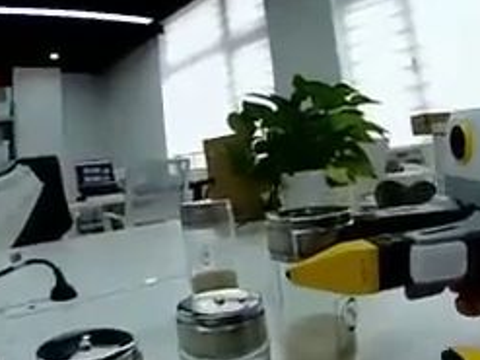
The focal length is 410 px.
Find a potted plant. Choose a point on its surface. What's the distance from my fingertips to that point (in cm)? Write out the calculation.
Where the fingertips would meet: pixel (212, 336), depth ≈ 12.4 cm
Potted plant: pixel (300, 146), depth ≈ 96.3 cm
Ahead = object depth - fingertip depth = 96.3 - 12.4 = 83.9 cm
Right of the fingertips ≈ 19.2 cm
Down from the fingertips ≈ -12.5 cm
Straight-line distance = √(ahead² + right² + down²) = √(83.9² + 19.2² + (-12.5)²) = 87.0 cm
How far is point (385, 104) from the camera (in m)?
2.450
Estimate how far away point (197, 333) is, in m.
0.182
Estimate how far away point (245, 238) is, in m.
0.902
